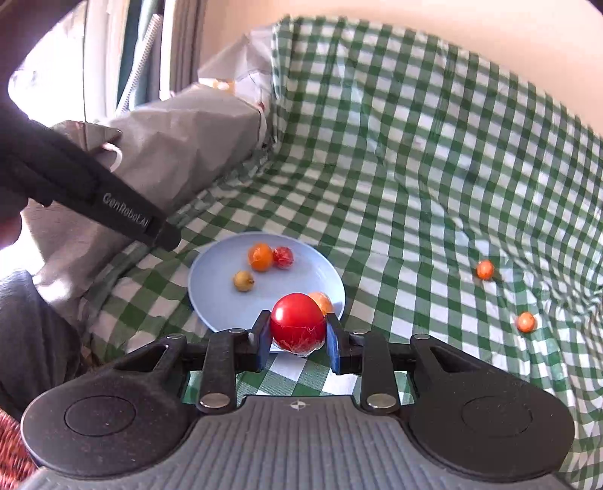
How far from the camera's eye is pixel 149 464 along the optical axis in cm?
3.4

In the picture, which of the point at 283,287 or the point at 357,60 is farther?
the point at 357,60

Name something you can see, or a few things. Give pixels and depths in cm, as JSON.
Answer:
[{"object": "red tomato", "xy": [298, 326], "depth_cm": 12.9}]

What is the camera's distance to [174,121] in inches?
15.39

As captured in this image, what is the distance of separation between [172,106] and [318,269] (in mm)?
389

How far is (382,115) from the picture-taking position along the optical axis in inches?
23.79

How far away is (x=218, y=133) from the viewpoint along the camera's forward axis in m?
0.466

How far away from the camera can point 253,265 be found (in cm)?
38.1

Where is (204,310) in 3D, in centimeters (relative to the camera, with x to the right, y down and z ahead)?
(-11.1, 6.7, 30.8)

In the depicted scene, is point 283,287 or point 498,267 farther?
point 498,267

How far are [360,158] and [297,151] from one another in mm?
158

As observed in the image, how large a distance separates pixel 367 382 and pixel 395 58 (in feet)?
2.388

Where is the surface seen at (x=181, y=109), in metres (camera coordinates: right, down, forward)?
(-0.208, -0.253, 0.420)

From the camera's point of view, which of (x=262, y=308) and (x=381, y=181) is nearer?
(x=262, y=308)

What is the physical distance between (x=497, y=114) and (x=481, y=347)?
0.554 m

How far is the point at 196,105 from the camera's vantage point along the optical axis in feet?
1.483

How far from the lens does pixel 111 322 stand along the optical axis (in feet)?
0.891

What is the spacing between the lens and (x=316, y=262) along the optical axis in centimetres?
41.0
